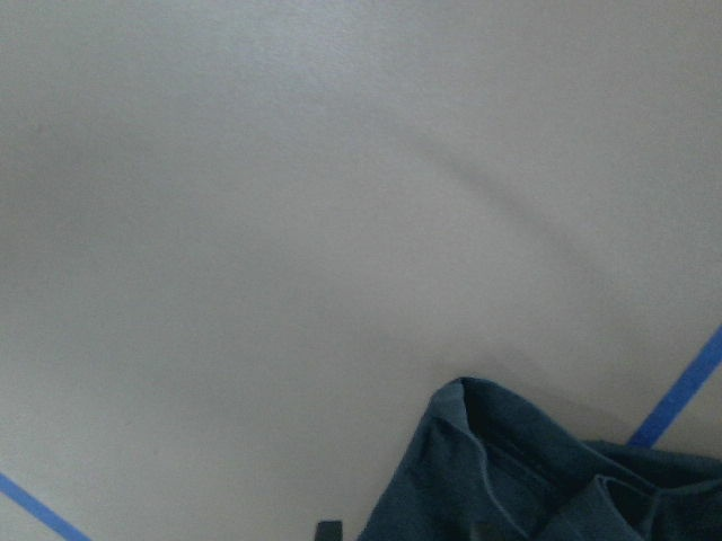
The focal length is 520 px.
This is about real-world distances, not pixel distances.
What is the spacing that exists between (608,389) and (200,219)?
0.683 ft

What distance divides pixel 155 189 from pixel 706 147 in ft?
0.83

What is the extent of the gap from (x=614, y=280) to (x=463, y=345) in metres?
0.07

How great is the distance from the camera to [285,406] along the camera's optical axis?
0.26 metres

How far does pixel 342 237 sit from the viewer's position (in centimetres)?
24.5

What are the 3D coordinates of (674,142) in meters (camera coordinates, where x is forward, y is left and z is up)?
(0.221, -0.132, 0.054)

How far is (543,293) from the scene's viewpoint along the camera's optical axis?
0.23 meters

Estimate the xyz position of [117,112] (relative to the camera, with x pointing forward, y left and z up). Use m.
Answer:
(0.262, 0.123, 0.079)

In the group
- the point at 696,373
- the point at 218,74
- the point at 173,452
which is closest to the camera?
the point at 696,373

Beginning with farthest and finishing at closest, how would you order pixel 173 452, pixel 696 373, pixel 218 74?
pixel 173 452, pixel 218 74, pixel 696 373

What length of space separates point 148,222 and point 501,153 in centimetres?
17.6

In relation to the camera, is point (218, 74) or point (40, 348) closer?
point (218, 74)

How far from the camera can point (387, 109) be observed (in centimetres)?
24.0

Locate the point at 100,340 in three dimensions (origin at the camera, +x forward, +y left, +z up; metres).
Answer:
(0.276, 0.138, -0.038)

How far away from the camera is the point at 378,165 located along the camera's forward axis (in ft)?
0.80

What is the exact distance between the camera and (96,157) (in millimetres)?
267

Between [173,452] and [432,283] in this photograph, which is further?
[173,452]

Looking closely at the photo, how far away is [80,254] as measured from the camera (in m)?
0.27

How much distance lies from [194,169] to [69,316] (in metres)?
0.11

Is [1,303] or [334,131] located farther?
[1,303]

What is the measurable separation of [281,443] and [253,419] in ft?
0.06

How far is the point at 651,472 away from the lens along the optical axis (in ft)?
0.75

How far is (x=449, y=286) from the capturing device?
0.24 m
